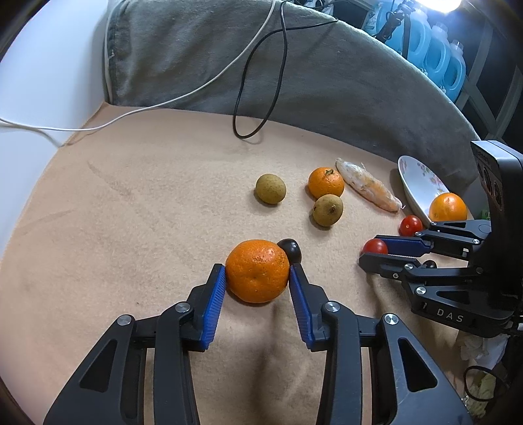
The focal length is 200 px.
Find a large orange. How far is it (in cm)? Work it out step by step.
Pixel: (257, 266)
Edge pixels: (225, 271), (288, 271)
Apparent size = 288 - 225 = 63 px
Physical size ≈ 3.7 cm
Depth = focal length * physical size / apparent size = 200 * 3.7 / 63 = 11.7 cm
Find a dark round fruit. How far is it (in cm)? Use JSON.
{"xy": [289, 245], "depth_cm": 13.6}
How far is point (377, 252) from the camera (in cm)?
15.0
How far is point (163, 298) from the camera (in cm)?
10.8
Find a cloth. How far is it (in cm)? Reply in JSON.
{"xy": [129, 217], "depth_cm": 13.5}
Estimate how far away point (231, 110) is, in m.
0.261
